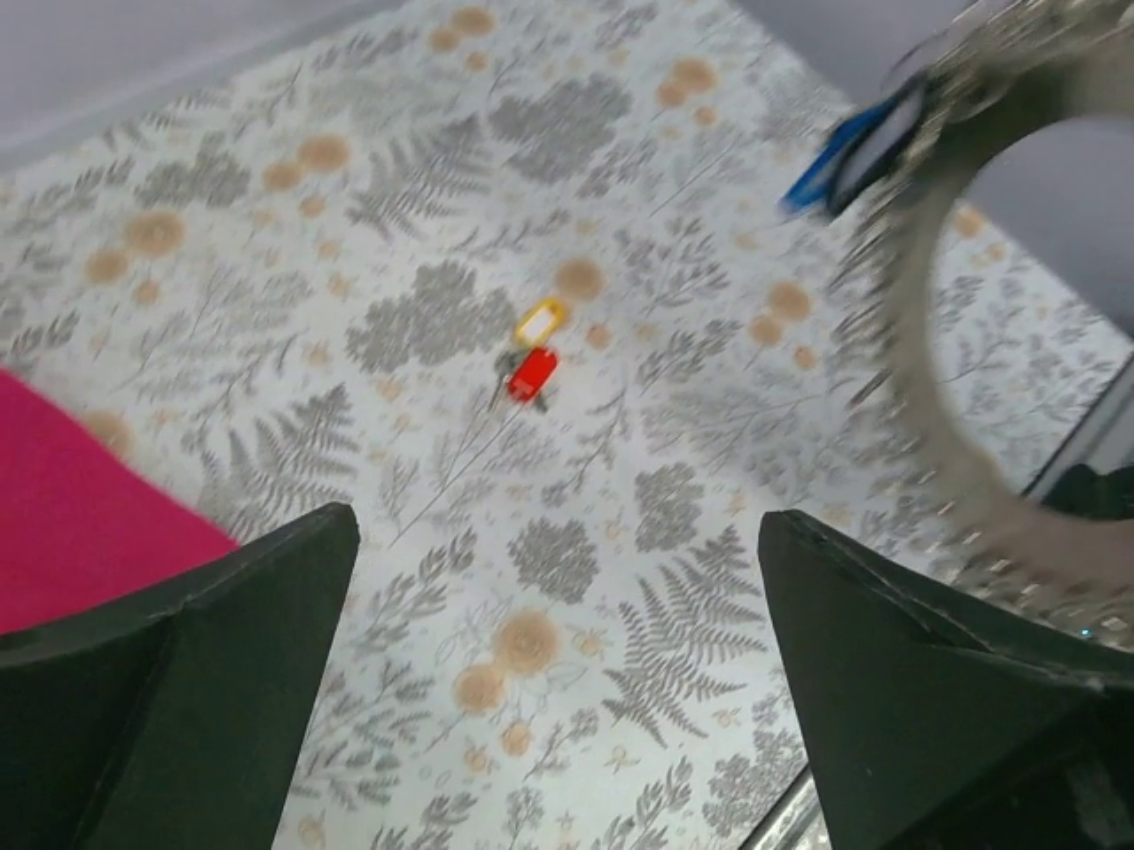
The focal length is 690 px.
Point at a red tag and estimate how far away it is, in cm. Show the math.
Pixel: (541, 362)
Edge pixels: (513, 400), (550, 351)
Size in the image = √((550 − 513)² + (400 − 351)²) = 61 px
True size ≈ 4.5 cm
Depth = focal length × true size ÷ size in the image = 690 × 4.5 ÷ 61 = 50.9 cm
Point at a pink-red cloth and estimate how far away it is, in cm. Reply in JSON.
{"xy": [93, 535], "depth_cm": 40.7}
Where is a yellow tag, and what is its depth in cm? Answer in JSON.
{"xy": [537, 326], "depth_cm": 52.8}
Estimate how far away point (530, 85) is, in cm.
63.5
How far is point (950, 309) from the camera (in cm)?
61.3
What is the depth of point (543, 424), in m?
0.506
